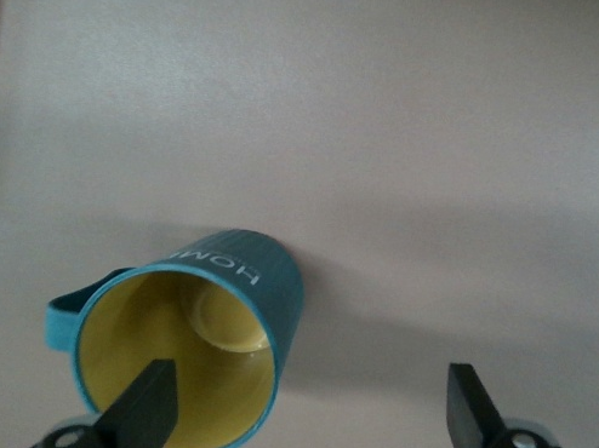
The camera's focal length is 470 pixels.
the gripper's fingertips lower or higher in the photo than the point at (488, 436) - Higher
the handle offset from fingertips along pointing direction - 1.4 inches
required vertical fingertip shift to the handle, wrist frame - Up 0.4 inches
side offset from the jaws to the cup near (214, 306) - Left 2.6 inches
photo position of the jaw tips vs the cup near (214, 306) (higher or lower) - Lower
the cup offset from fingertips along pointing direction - 4.4 inches
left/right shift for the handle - Left 4.3 inches
